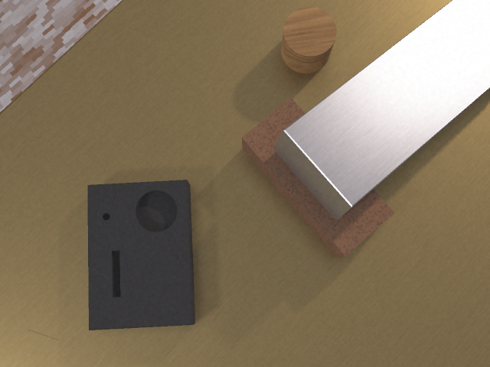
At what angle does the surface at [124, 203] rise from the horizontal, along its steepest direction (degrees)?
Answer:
0
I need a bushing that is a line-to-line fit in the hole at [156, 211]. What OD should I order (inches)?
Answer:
0.9
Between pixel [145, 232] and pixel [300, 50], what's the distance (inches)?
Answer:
5.2
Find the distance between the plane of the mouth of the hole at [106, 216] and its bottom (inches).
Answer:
0.2
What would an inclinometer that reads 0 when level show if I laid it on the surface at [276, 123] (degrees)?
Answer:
0
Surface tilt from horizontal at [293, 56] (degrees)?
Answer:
90
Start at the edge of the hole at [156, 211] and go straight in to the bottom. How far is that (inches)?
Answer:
0.3
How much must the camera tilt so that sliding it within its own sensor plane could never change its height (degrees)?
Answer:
10
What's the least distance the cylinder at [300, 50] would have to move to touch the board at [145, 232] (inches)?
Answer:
3.6
